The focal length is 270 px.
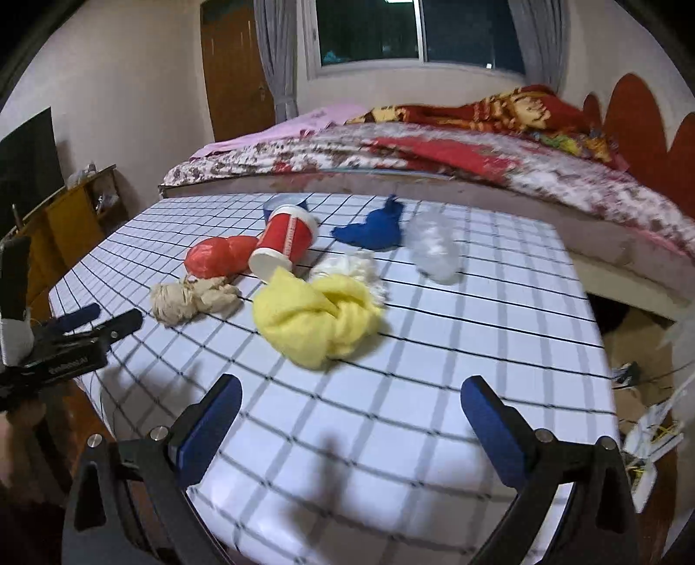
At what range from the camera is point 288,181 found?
60.8 cm

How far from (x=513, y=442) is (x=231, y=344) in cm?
24.5

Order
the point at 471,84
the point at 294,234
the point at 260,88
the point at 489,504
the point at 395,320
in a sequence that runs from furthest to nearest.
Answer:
the point at 260,88 → the point at 471,84 → the point at 294,234 → the point at 395,320 → the point at 489,504

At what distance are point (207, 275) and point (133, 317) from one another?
0.419 feet

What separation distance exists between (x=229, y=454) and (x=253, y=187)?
66.9cm

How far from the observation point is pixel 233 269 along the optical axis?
1.017 feet

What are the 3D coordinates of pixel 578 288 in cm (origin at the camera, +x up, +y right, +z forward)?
(1.3, 29.1, 24.7)

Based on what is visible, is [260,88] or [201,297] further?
[260,88]

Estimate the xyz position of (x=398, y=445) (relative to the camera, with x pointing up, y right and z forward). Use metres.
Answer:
(-0.098, 0.033, 0.158)

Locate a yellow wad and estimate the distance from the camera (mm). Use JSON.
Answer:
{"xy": [313, 322], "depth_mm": 195}

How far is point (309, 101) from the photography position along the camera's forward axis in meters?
1.700

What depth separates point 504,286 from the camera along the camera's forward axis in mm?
266

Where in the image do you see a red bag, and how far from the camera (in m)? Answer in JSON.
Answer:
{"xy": [217, 257], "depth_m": 0.289}

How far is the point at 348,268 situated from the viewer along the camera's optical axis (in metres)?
0.255

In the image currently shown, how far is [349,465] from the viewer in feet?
0.495

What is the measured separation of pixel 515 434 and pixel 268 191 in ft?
2.347

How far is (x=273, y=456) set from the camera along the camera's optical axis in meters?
0.158

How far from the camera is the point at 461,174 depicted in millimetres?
464

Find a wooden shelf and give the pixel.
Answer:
(74, 217)

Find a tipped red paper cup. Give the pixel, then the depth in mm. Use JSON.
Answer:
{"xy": [285, 244], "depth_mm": 284}

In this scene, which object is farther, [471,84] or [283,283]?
[471,84]

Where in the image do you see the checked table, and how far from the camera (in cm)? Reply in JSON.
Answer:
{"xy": [478, 348], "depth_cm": 21.0}

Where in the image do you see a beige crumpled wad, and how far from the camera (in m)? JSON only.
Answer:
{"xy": [191, 300], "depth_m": 0.259}
